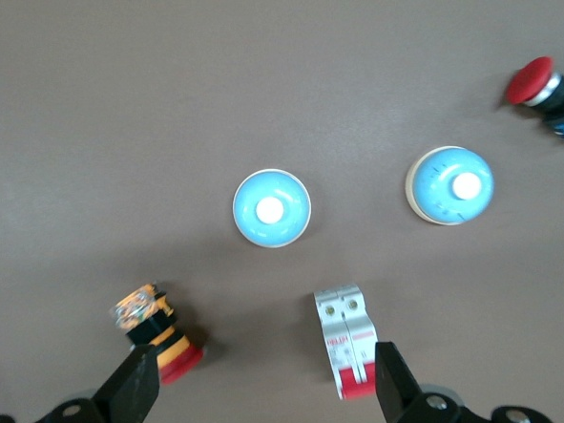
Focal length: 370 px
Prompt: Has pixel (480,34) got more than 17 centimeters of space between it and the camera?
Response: Yes.

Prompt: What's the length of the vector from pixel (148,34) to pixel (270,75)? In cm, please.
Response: Roughly 10.6 centimeters.

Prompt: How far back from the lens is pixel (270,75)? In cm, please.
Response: Roughly 30.6 centimeters.

